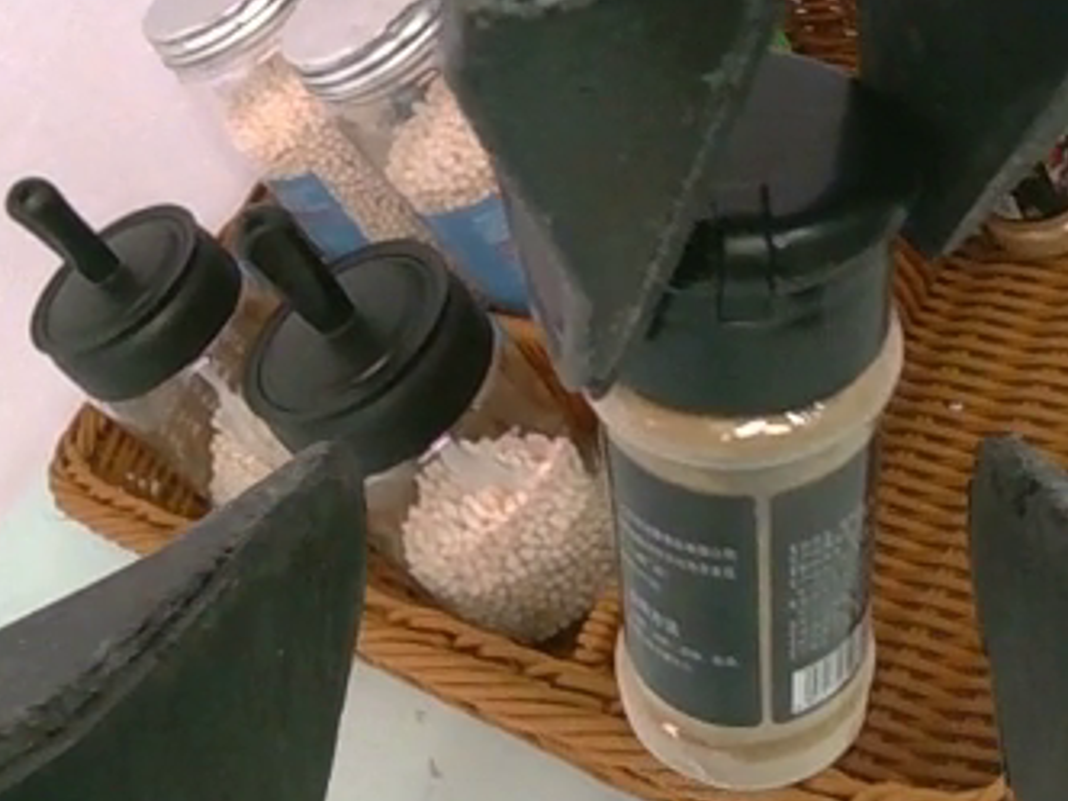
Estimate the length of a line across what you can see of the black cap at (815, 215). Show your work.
Actual size ≈ 4.0 cm
Endpoints: (727, 412), (871, 92)
Size in pixels = √((871 - 727)² + (412 - 92)²) = 351 px
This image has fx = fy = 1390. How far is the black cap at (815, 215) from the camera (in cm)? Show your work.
Distance = focal length · actual size / size in pixels = 1390 · 4.0 / 351 = 15.8 cm
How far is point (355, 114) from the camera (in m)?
0.379
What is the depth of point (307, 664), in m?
0.121
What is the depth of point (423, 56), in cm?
37.0
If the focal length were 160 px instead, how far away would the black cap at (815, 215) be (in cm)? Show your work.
Distance = focal length · actual size / size in pixels = 160 · 4.0 / 351 = 1.8 cm
